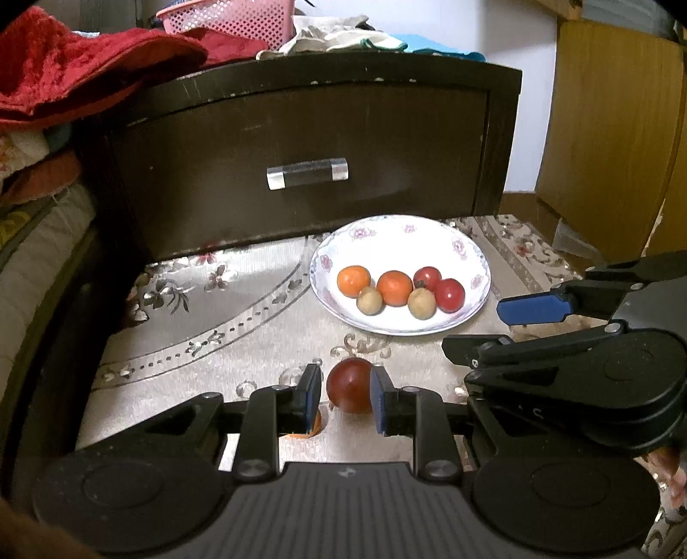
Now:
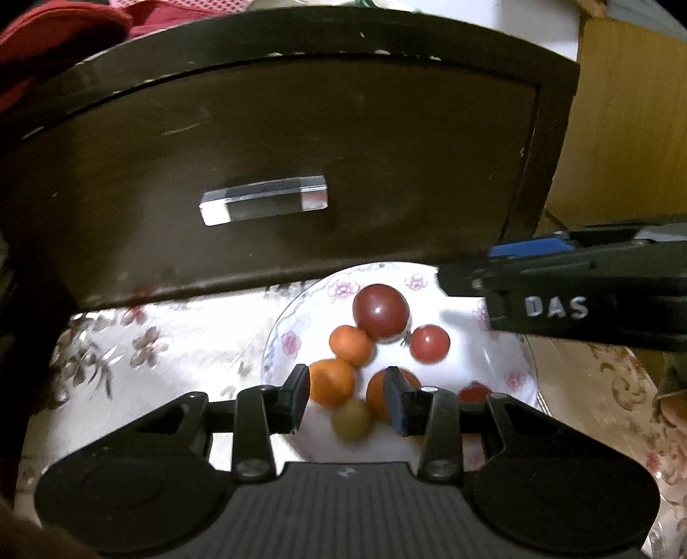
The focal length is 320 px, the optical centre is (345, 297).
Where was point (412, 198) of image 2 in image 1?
[404, 173]
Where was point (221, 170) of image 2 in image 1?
[279, 154]
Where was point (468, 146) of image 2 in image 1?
[441, 136]
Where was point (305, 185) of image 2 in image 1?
[334, 163]
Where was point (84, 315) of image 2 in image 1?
[159, 263]
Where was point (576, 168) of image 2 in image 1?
[559, 156]
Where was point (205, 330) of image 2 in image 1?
[262, 264]
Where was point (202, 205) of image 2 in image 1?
[268, 175]
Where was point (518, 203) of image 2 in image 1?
[483, 175]
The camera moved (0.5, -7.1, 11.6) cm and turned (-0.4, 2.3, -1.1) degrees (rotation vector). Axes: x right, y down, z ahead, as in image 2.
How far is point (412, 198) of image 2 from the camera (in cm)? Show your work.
In image 1: (404, 173)
Lens distortion: too large to triangulate
Depth ≈ 25.1 cm
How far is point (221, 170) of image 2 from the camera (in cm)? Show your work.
In image 1: (279, 154)
Lens distortion: too large to triangulate
Depth ≈ 20.3 cm
